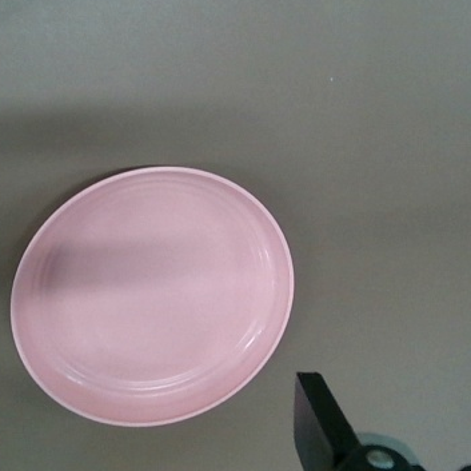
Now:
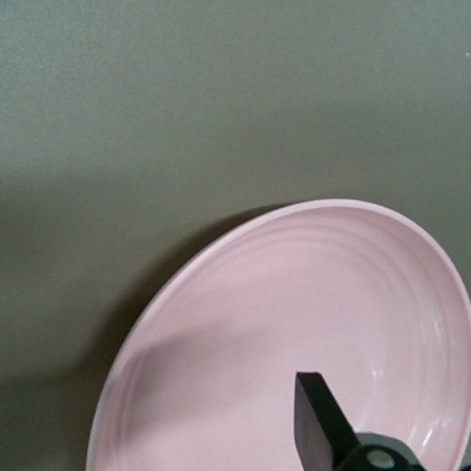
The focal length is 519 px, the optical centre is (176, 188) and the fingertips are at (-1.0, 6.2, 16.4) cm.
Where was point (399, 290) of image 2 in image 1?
[243, 228]
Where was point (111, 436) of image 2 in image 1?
[34, 287]
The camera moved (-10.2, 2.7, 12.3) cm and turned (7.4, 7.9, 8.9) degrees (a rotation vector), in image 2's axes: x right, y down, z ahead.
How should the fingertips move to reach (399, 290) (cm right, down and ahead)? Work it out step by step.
In image 1: (243, 228)
Lens distortion: small
Corrected for the turn = (243, 228) rotated by (-7.4, -7.9, -8.9) degrees = (182, 290)
Parallax in x = 182 − 399 = -217 px
Pixels from centre = 182 − 176 = 6 px
Depth = (focal length × move right − pixels from centre × move ahead) / parallax = (519 × (-10.2) − 6 × 12.3) / (-217) = (-5293.8 − 73.8) / (-217) = -5367.6 / (-217) = 24.7 cm
Right of the camera = (x − centre x) × depth / focal length = (399 − 176) × 24.7 / 519 = 10.6 cm
Down from the camera = (y − centre y) × depth / focal length = (290 − 188) × 24.7 / 519 = 4.9 cm
Offset = (right, down, depth) − fingertips = (10.6, 4.9, 24.7) − (-1.0, 6.2, 16.4) = (11.6, -1.3, 8.3) cm
Would the fingertips close on that exact spot? no
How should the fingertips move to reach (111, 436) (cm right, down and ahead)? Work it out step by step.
In image 1: (34, 287)
Lens distortion: small
Corrected for the turn = (34, 287) rotated by (-7.4, -7.9, -8.9) degrees = (-29, 394)
Parallax in x = -29 − 111 = -140 px
Pixels from centre = -29 − 176 = -205 px
Depth = (focal length × move right − pixels from centre × move ahead) / parallax = (519 × (-10.2) − (-205) × 12.3) / (-140) = (-5293.8 − (-2521.5)) / (-140) = -2772.3 / (-140) = 19.8 cm
Right of the camera = (x − centre x) × depth / focal length = (111 − 176) × 19.8 / 519 = -2.5 cm
Down from the camera = (y − centre y) × depth / focal length = (436 − 188) × 19.8 / 519 = 9.5 cm
Offset = (right, down, depth) − fingertips = (-2.5, 9.5, 19.8) − (-1.0, 6.2, 16.4) = (-1.5, 3.3, 3.4) cm
Would the fingertips close on that exact spot? no
